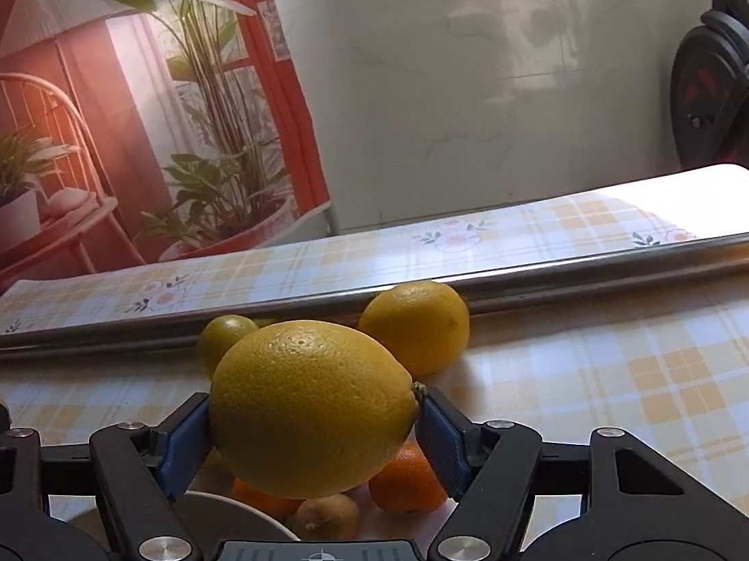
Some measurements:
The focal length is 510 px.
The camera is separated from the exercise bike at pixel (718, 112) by 31.2 inches.
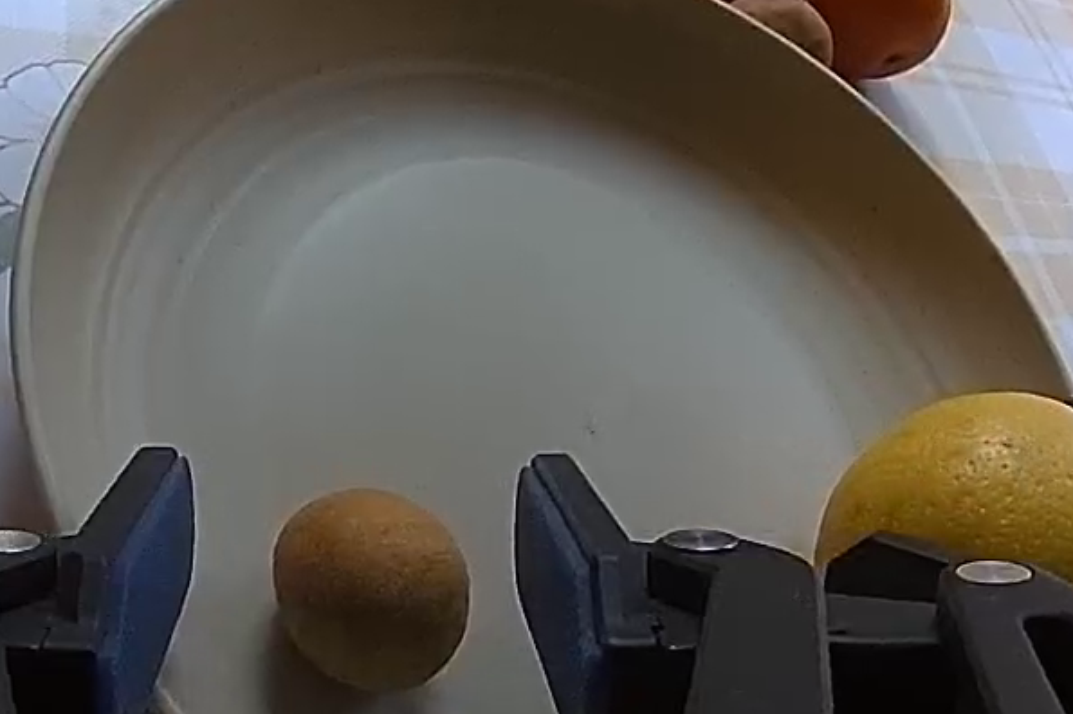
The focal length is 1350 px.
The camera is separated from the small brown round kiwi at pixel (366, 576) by 6.3 inches.
